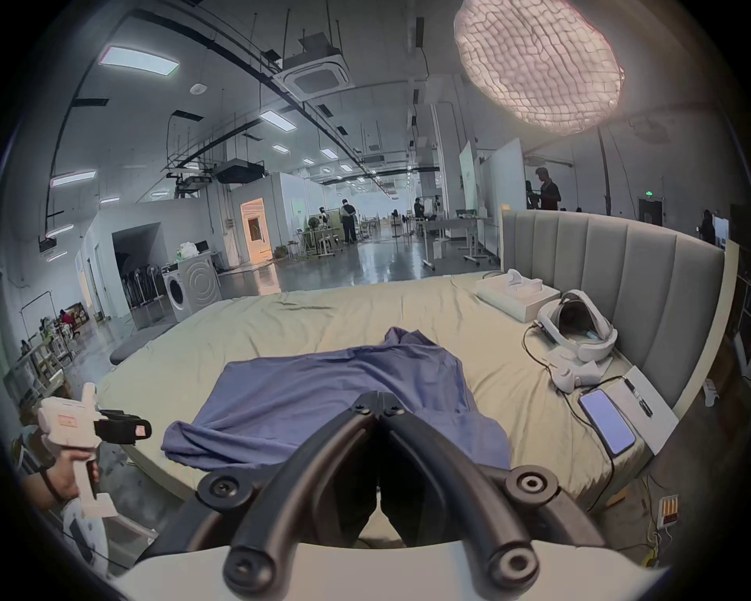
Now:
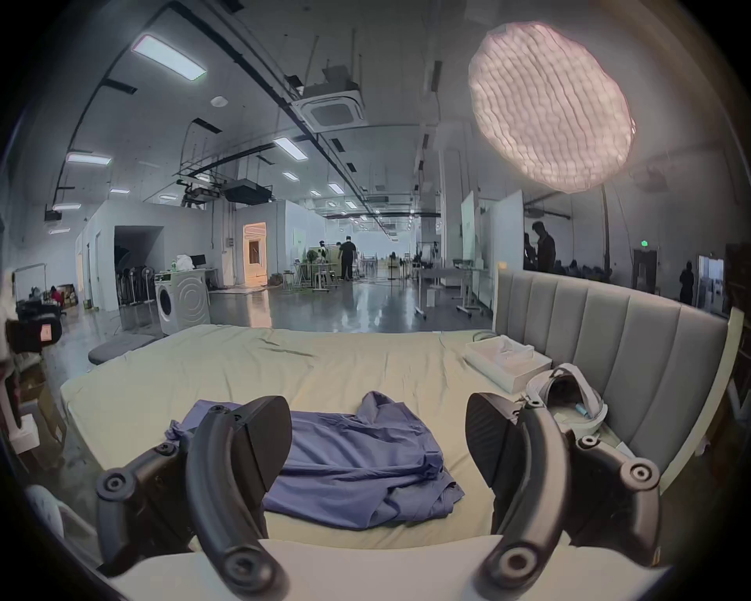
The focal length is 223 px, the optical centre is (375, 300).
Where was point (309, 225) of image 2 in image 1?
[306, 193]
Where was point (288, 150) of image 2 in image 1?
[276, 123]
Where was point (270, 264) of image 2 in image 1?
[273, 238]
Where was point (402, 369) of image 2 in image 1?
[418, 308]
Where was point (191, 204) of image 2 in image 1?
[185, 195]
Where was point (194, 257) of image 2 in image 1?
[197, 244]
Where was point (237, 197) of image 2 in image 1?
[230, 178]
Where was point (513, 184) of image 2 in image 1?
[509, 132]
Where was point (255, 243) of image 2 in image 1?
[254, 220]
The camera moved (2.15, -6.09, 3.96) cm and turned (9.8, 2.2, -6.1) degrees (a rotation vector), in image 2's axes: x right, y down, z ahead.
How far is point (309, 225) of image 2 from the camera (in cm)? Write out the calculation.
In image 1: (306, 193)
Lens distortion: too large to triangulate
Depth by eye ≈ 758.1 cm
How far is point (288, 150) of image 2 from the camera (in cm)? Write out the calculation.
In image 1: (276, 123)
Lens distortion: too large to triangulate
Depth by eye ≈ 398.8 cm
